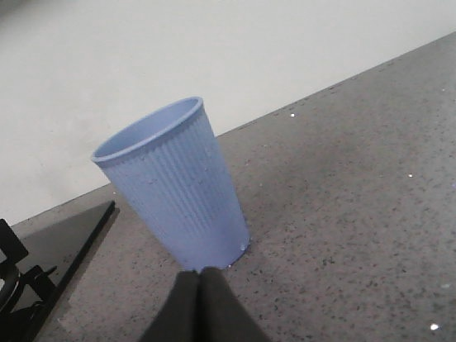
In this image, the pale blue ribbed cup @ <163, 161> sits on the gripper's left.
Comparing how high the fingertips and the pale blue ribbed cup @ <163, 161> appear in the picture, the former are lower.
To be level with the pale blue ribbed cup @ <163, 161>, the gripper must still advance 130 mm.
